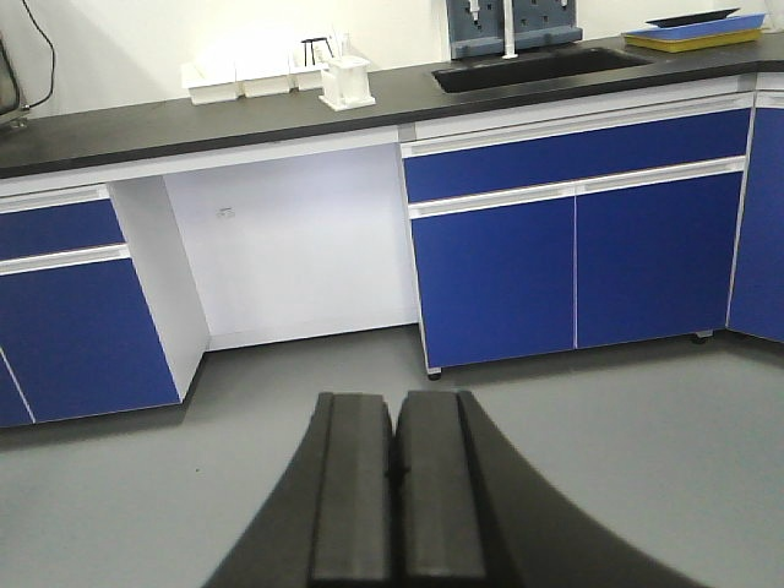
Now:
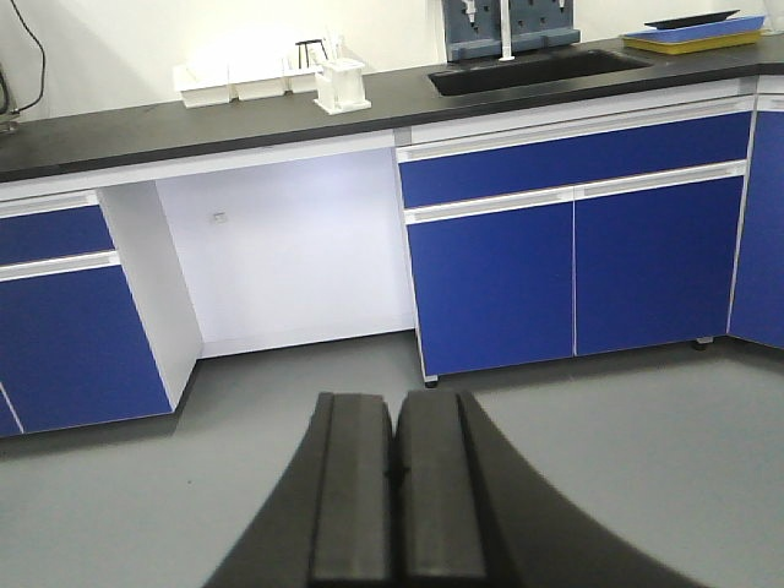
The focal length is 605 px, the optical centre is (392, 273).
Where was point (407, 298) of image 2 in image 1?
[411, 292]
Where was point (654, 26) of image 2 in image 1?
[655, 24]
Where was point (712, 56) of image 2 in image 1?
[712, 54]
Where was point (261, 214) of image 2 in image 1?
[267, 210]
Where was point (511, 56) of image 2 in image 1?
[514, 54]
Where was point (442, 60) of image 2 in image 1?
[446, 58]
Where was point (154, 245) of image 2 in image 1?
[163, 239]
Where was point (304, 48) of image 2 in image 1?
[310, 46]
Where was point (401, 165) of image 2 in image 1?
[405, 161]
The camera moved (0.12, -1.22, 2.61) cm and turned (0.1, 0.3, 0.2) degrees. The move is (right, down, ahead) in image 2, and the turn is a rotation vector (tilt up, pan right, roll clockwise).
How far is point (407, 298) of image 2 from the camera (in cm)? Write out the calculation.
In image 1: (411, 292)
Lens distortion: small
With the camera's turn undone = (411, 292) rotated by (-0.1, -0.3, -0.2) degrees = (408, 293)
Disparity in y = 293 - 298 = -5 px, too small to triangulate
Depth by eye ≈ 187.0 cm
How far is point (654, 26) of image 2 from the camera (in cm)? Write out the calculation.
In image 1: (655, 24)
Lens distortion: small
With the camera's turn undone = (655, 24) rotated by (-0.1, -0.3, -0.2) degrees = (650, 25)
Disparity in x = 650 - 654 = -4 px, too small to triangulate
Depth by eye ≈ 155.4 cm
